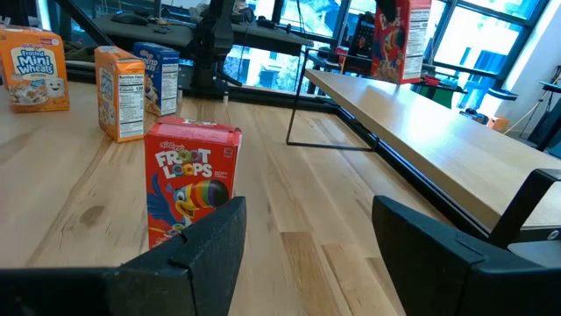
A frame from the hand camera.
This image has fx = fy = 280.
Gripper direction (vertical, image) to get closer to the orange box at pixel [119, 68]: up.
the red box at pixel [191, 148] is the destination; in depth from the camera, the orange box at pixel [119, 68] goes closer
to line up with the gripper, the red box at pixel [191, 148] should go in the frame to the right.
